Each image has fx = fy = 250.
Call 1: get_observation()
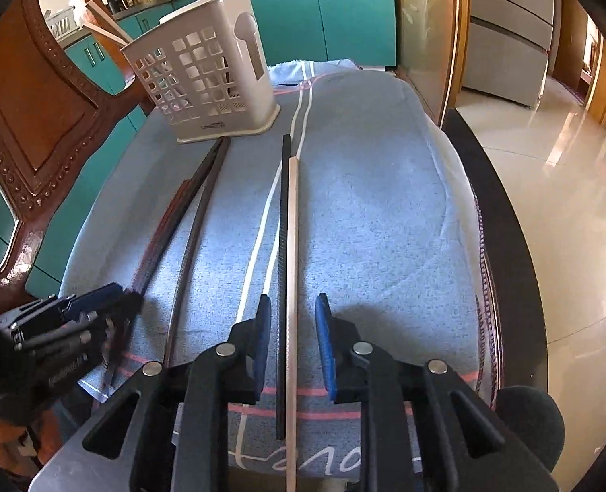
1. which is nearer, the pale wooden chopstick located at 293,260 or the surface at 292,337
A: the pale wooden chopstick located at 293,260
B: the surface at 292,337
B
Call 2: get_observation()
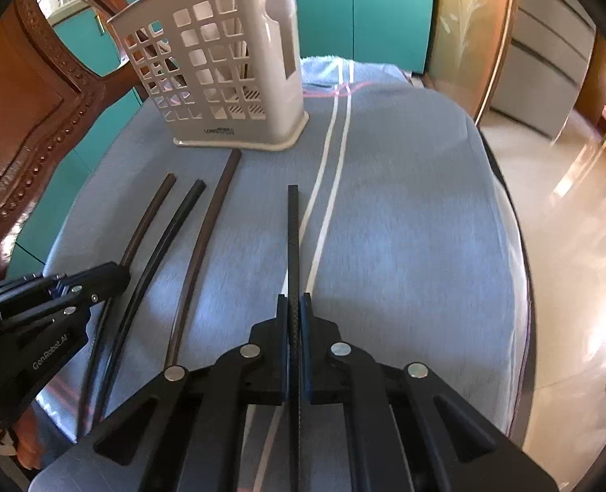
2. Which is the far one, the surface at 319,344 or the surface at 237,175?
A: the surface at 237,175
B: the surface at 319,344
A
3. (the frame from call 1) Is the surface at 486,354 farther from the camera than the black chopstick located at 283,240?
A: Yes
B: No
B
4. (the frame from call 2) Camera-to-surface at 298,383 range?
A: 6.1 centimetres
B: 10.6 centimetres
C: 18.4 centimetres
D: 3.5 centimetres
B
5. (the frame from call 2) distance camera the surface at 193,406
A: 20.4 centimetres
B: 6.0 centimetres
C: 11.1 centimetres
B
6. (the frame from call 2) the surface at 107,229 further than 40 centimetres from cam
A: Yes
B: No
B
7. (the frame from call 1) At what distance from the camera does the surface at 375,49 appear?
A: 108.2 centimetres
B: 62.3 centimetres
A
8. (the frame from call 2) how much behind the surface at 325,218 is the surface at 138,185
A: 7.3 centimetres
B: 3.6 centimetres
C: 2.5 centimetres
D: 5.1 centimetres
B
